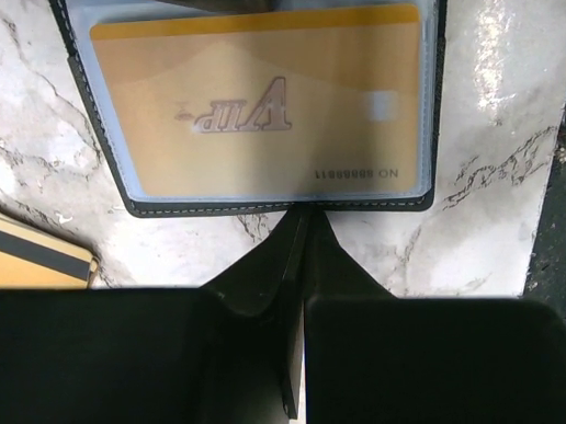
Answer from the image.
Taking the black card holder at [354, 206] as the fixed target, in which direction, right or left, must the yellow card marked VIP at [256, 101] travel within the frame? -> right
Starting at the black card holder at [354, 206] in the picture, would you move down or up to reach the yellow card marked VIP at [256, 101]? -> up
